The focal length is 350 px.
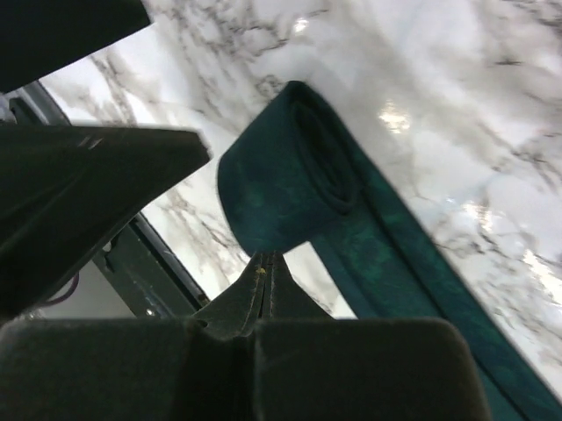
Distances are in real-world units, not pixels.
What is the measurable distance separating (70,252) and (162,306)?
301 mm

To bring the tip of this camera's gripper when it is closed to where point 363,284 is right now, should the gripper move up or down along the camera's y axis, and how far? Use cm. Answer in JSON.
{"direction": "down", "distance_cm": 2.5}

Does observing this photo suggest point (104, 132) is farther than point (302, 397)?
Yes

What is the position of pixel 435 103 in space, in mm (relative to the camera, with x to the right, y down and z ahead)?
(69, -49, 155)

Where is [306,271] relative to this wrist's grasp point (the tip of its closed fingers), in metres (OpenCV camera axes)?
(0.023, 0.022, 0.092)

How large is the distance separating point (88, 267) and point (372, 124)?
43.5 centimetres

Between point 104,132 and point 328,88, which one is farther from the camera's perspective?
point 328,88

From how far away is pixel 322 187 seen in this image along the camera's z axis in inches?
5.98

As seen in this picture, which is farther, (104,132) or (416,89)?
(416,89)

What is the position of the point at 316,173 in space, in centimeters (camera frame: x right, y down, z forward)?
(1.5, -1.7, 15.5)

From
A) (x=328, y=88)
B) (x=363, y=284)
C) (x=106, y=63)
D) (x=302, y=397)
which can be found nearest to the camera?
(x=302, y=397)

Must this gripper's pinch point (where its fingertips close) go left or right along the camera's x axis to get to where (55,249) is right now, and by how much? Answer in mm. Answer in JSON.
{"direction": "left", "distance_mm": 64}

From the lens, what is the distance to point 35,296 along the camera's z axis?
0.344 feet

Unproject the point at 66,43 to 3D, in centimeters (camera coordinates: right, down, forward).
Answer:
(-9.2, -7.1, 14.4)

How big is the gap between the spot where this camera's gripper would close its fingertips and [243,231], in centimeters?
3.1

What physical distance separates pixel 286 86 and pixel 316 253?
10.7cm

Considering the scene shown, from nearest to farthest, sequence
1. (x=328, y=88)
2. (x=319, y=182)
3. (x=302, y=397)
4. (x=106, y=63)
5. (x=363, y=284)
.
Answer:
(x=302, y=397) < (x=319, y=182) < (x=328, y=88) < (x=363, y=284) < (x=106, y=63)

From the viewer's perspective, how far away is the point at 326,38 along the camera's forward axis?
171mm

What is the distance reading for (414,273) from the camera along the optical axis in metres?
0.19

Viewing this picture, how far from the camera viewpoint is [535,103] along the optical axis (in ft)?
0.44

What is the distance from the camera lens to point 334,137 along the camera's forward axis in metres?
0.18

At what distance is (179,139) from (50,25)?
0.09 m

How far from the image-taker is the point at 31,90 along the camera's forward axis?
14.19 inches

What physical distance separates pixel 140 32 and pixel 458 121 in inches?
8.55

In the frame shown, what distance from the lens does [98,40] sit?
149mm

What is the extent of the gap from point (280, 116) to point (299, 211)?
45 millimetres

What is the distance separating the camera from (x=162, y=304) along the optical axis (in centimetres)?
38.5
